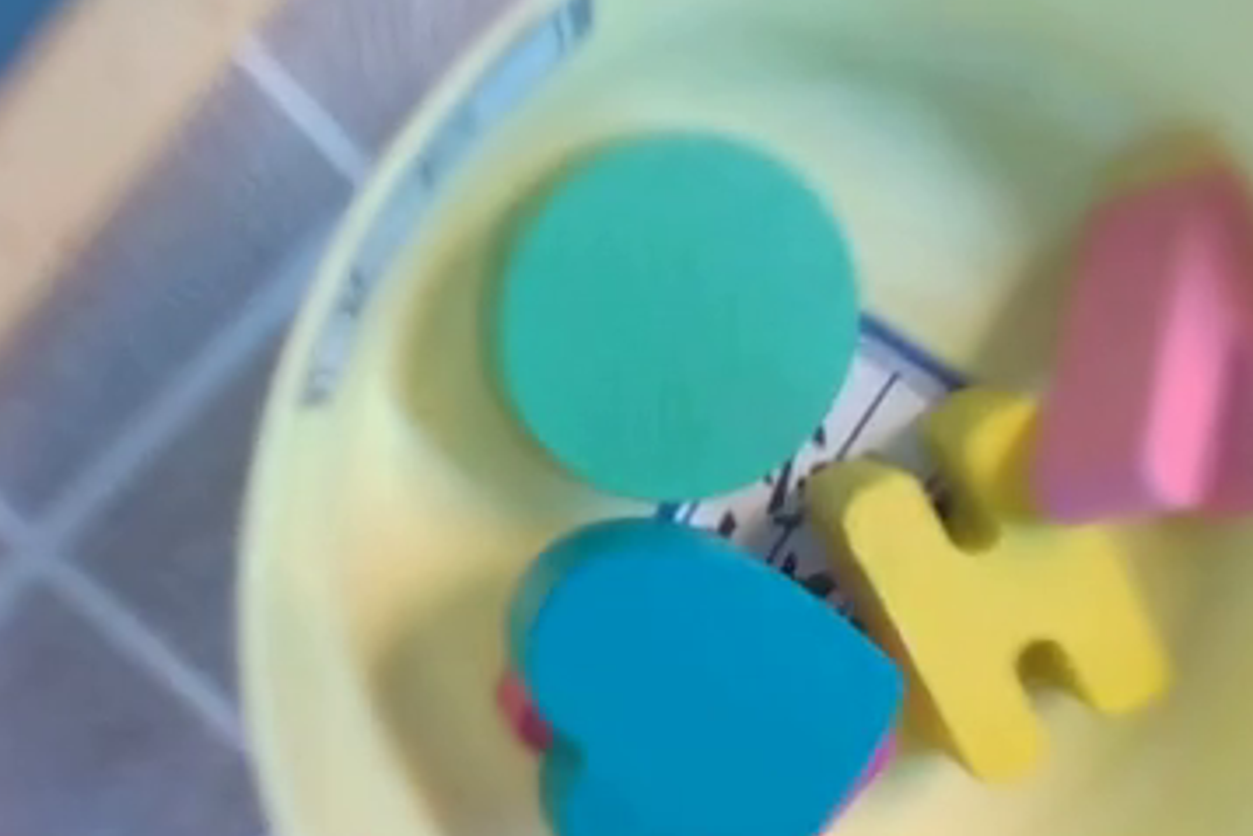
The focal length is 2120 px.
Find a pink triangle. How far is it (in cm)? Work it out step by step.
Location: (1181, 358)
Edge pixels: (1171, 175), (1190, 513)
Apparent size = √((1190 − 1171)² + (513 − 175)²) = 339 px
True size ≈ 3.1 cm
Depth = focal length × true size ÷ apparent size = 2120 × 3.1 ÷ 339 = 19.4 cm
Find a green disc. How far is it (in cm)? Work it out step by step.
Location: (673, 320)
Edge pixels: (484, 316), (859, 316)
Apparent size = 859 − 484 = 375 px
True size ≈ 3.4 cm
Depth = focal length × true size ÷ apparent size = 2120 × 3.4 ÷ 375 = 19.2 cm
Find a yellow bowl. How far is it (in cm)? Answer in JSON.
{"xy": [386, 729], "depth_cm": 21.7}
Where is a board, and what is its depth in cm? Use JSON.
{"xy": [75, 173], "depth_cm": 20.6}
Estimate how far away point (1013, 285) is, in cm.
21.3
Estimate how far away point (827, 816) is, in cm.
20.0
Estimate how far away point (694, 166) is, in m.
0.20
